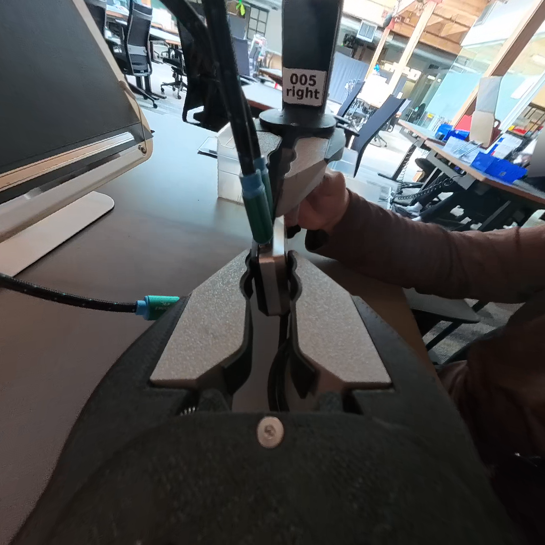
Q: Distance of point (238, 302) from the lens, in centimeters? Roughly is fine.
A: 9 cm
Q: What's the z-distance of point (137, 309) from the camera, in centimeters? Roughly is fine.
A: 17 cm
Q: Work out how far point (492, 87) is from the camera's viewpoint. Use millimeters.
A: 1732 mm
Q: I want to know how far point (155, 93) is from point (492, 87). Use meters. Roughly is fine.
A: 4.34 m
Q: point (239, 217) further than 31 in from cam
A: No
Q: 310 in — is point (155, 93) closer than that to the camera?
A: Yes
